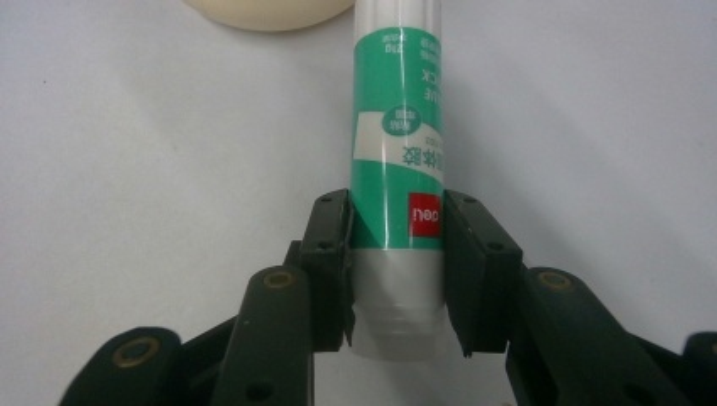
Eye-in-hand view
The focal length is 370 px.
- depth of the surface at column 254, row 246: 13 cm
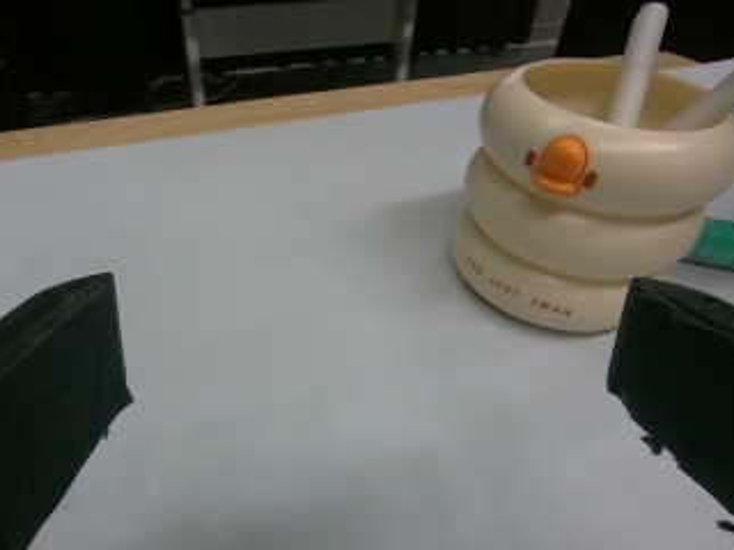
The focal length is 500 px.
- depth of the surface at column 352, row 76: 206 cm
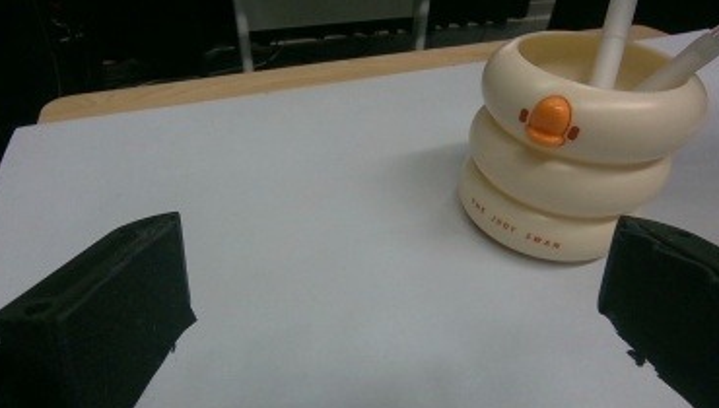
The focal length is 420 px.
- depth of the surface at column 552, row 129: 18 cm
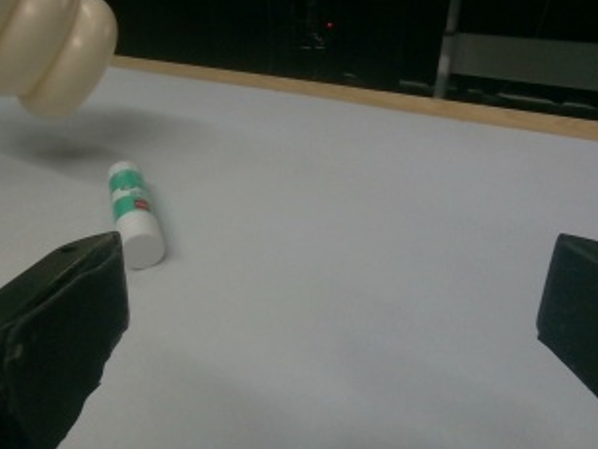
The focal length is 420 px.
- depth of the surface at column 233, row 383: 19 cm
